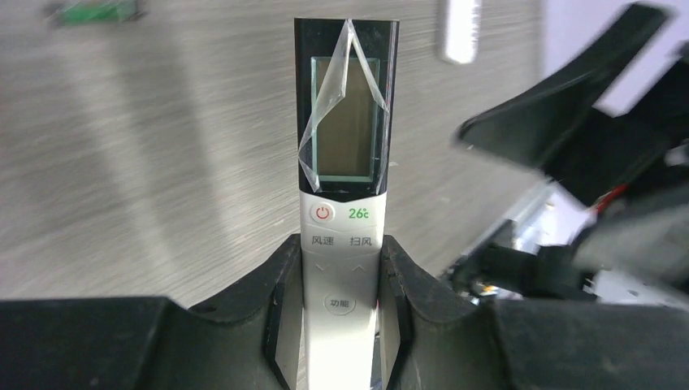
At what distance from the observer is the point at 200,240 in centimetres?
23.9

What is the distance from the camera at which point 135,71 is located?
0.653 feet

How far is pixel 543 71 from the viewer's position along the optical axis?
2.095ft

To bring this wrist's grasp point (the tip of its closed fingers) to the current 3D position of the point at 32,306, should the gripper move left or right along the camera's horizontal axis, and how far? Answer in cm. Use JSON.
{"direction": "left", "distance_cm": 2.7}

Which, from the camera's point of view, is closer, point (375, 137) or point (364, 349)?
point (375, 137)

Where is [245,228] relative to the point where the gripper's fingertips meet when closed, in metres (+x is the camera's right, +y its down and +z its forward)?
(-0.070, 0.006, 0.112)

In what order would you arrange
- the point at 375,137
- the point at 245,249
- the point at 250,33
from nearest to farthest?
the point at 375,137, the point at 250,33, the point at 245,249

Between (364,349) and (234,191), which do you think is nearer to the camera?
(364,349)

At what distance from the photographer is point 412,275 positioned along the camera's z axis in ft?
0.311

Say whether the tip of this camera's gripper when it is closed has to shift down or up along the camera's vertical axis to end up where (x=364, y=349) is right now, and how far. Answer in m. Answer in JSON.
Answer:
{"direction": "down", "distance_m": 0.045}

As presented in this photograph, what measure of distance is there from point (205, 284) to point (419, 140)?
0.269 metres

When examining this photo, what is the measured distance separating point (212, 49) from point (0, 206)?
14.2 cm

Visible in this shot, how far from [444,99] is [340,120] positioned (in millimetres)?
351

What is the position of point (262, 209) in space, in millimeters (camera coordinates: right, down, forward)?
(-63, 10, 269)

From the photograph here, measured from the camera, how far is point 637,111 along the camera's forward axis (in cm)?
19.4

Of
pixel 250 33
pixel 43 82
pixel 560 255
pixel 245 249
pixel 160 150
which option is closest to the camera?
pixel 43 82

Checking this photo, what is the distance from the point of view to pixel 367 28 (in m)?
0.095

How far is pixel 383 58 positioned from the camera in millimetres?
98

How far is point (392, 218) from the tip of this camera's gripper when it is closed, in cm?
24.0

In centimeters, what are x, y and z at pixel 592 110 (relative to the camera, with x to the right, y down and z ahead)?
(14.5, -4.9, 20.2)

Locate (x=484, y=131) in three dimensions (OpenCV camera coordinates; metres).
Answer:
(0.075, -0.034, 0.187)

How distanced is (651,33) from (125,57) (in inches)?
11.05

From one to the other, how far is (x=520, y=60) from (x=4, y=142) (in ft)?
2.045

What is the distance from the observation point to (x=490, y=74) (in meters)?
0.496

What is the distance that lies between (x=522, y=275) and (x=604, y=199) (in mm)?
333

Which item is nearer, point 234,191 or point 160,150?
point 160,150

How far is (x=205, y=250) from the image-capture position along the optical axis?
9.54 inches
